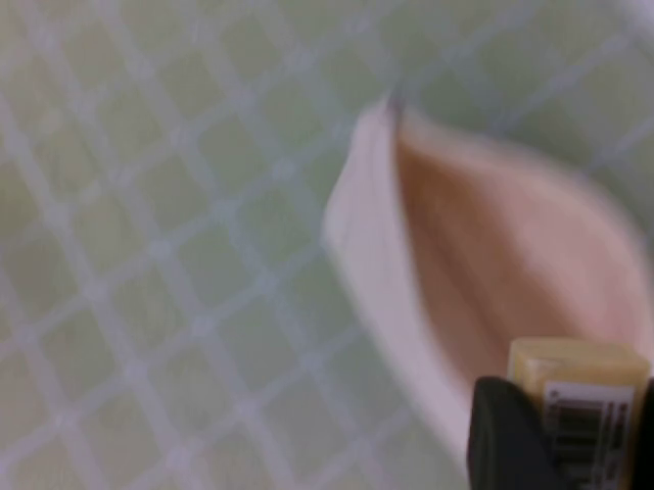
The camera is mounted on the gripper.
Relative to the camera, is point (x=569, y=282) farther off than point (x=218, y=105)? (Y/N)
N
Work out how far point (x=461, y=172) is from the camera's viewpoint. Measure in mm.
283
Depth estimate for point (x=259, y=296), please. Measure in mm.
360
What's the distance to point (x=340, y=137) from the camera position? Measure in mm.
389
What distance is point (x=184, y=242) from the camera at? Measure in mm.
370
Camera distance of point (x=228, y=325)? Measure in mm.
356
